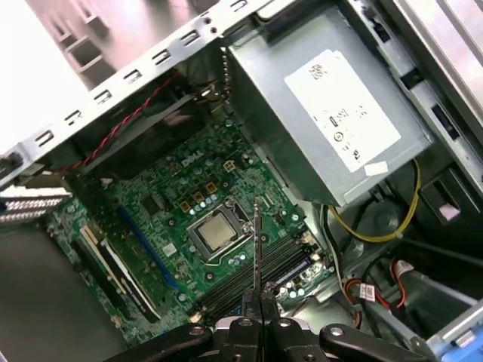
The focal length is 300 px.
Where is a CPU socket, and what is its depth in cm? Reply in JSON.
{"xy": [219, 231], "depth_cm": 33.7}
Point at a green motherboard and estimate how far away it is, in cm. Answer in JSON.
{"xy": [158, 243], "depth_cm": 34.2}
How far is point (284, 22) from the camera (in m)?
0.20
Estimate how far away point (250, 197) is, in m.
0.34
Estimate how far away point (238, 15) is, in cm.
19.0
